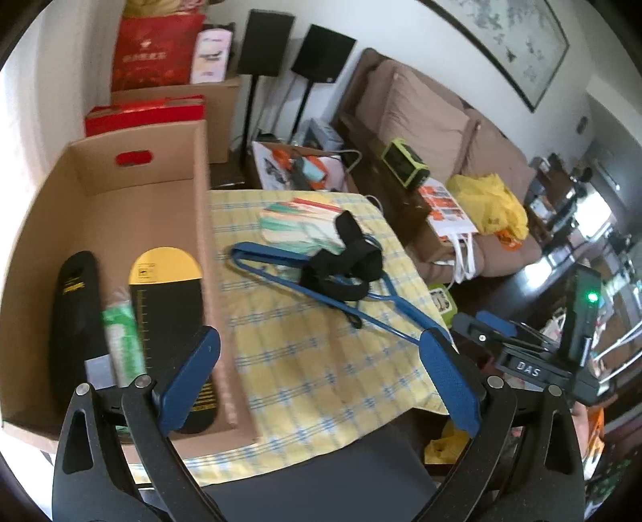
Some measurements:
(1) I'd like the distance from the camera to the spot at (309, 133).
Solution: 107.9 centimeters.
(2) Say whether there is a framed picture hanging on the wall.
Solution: Yes, there is
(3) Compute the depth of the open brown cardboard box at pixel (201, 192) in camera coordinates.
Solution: 20.6 centimeters.
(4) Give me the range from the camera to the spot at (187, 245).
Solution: 29.1 centimeters.
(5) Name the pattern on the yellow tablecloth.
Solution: Plaid checks
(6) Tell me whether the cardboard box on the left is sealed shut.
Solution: No, it's open
